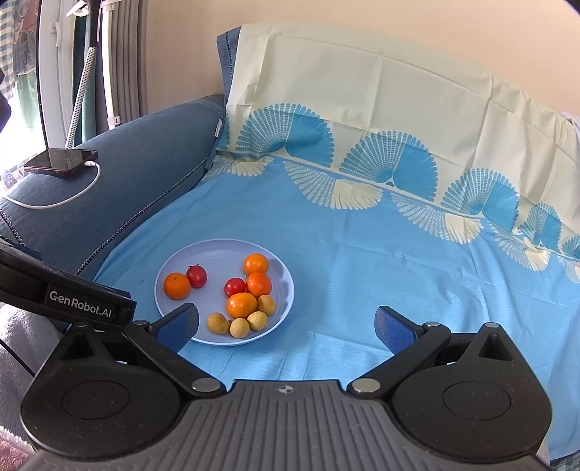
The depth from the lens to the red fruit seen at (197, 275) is 36.7cm.
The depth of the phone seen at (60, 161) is 30.6cm.
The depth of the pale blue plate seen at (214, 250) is 42.7cm.
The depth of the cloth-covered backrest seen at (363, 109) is 60.6cm.
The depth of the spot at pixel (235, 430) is 4.3cm.
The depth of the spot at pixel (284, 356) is 31.5cm.
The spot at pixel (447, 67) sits 49.9cm from the camera.
